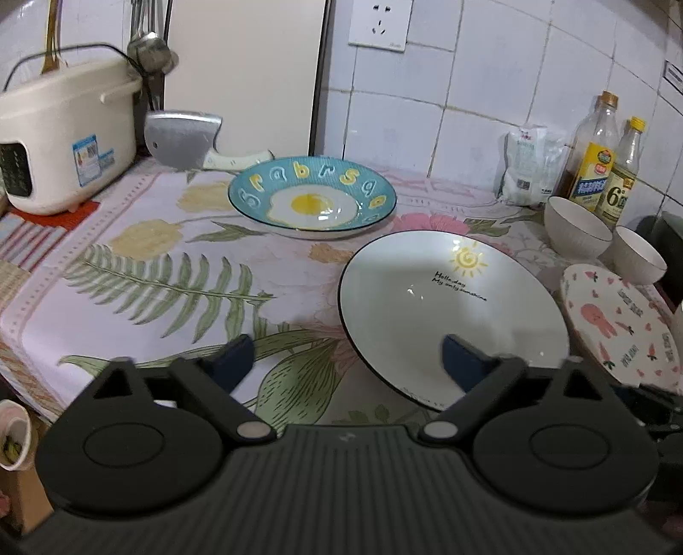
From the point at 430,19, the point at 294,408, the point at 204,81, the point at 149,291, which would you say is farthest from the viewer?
the point at 204,81

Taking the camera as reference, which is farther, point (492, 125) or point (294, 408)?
point (492, 125)

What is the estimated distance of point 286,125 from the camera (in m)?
0.443

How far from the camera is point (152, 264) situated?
0.920ft

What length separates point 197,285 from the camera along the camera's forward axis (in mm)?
268

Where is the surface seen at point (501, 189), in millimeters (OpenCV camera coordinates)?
(279, -130, 507)

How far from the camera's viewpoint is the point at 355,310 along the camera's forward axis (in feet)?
0.767

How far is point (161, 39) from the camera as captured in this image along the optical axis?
350 millimetres

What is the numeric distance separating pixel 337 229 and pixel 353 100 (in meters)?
0.254

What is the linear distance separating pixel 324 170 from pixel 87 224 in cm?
34.5

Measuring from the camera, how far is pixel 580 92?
38.1 centimetres

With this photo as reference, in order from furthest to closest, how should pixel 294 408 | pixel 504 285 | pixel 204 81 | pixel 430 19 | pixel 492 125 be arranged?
1. pixel 492 125
2. pixel 204 81
3. pixel 430 19
4. pixel 504 285
5. pixel 294 408

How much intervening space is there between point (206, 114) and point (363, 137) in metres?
0.261

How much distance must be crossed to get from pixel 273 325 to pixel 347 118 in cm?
37.3

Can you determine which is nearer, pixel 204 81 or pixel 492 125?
pixel 204 81

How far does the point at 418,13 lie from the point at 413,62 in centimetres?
8.5

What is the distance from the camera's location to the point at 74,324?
206 millimetres

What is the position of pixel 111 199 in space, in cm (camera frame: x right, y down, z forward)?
(-33.5, -9.2, 36.4)

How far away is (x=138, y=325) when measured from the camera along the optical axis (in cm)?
22.2

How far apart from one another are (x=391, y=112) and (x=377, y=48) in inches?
4.29

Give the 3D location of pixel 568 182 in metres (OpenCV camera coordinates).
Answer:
(0.406, -0.146, 0.461)

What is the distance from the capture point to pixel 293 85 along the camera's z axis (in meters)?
0.413
